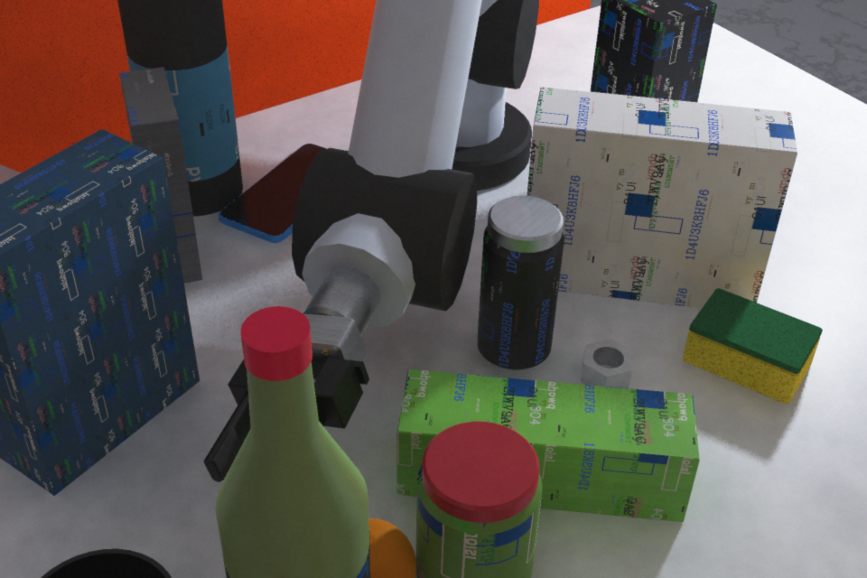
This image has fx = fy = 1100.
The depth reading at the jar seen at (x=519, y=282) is 82.6 centimeters.
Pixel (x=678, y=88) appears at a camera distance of 100.3 centimeters.
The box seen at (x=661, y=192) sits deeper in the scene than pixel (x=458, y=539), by 22.6 centimeters.
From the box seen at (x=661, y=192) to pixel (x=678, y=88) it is 16.1 centimeters.
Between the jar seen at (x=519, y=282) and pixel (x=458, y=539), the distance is 23.2 centimeters.
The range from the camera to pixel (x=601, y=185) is 89.2 centimeters.
